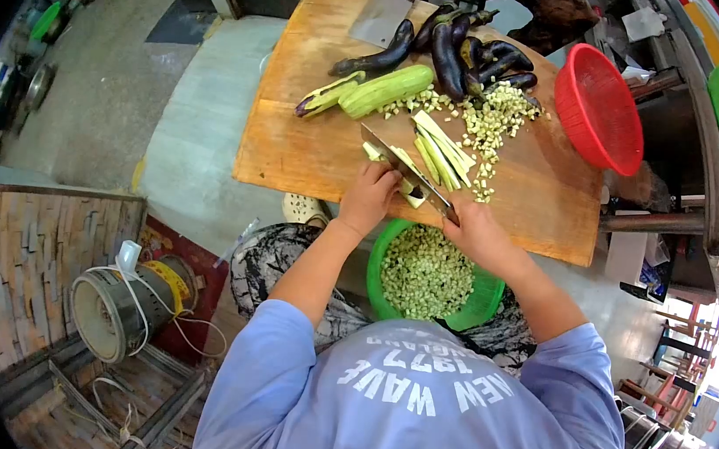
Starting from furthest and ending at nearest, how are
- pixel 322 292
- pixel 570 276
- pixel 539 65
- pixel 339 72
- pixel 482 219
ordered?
pixel 570 276 > pixel 539 65 > pixel 339 72 > pixel 322 292 > pixel 482 219

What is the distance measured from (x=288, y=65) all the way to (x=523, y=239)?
599 millimetres

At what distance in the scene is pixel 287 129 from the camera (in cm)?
45.6

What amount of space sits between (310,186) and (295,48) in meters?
0.292

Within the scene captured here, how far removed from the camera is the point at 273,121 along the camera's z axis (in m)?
0.452

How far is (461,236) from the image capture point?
0.339 meters

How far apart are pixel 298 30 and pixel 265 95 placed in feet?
0.560

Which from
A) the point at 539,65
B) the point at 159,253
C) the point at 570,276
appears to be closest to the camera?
the point at 539,65

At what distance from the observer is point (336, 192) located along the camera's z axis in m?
0.470

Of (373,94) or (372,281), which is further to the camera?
(372,281)

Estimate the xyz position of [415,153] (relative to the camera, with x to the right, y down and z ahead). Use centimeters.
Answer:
(10.1, -12.7, 46.9)

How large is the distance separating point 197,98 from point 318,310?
0.911 meters

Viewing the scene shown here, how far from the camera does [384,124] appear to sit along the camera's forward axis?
470 mm

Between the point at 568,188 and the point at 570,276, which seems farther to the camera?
the point at 570,276

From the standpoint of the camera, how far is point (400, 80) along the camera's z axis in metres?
0.413

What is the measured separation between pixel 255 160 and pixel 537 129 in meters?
0.601

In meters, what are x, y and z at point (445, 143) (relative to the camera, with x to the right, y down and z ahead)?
(0.157, -0.152, 0.469)

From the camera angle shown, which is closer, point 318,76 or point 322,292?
point 322,292

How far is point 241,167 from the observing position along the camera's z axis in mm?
451

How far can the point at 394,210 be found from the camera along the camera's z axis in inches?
18.74

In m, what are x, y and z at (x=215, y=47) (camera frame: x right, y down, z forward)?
(-0.563, -0.689, 0.773)

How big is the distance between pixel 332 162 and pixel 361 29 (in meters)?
0.306

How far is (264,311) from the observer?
1.007ft
